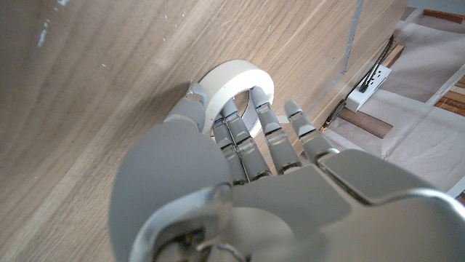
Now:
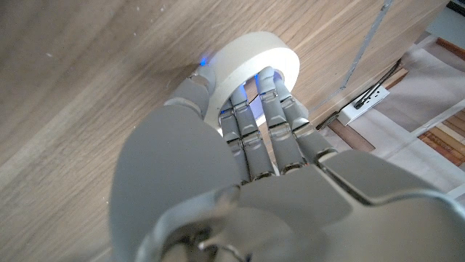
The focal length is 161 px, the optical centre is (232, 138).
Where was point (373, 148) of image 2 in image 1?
[391, 127]
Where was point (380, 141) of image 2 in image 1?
[396, 118]
